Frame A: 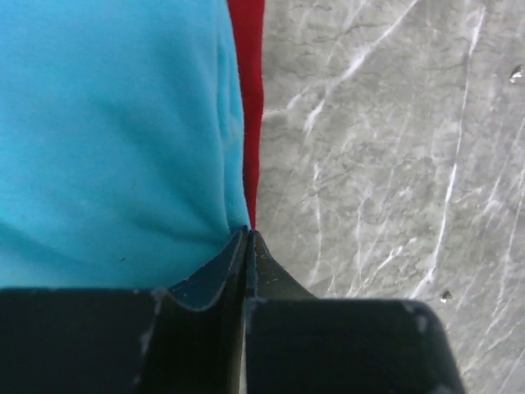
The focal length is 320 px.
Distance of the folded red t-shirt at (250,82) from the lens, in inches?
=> It's about 6.0 in away.
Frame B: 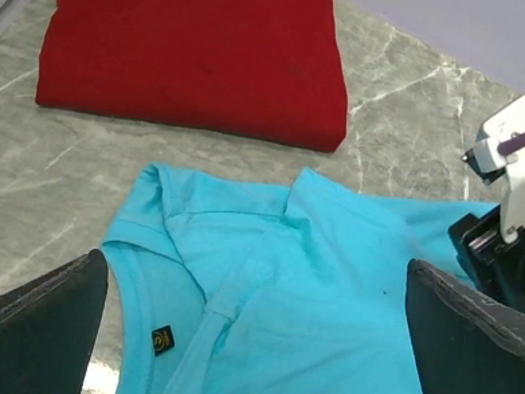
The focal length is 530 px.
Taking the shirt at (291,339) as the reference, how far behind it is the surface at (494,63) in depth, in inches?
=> 9.3 in, approximately.
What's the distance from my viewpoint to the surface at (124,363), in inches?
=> Close to 14.4 in.
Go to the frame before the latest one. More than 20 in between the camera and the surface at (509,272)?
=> no
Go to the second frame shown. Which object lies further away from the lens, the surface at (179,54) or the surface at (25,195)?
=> Farther: the surface at (179,54)
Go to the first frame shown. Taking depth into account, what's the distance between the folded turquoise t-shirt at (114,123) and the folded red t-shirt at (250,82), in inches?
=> My estimate is 2.5 in.
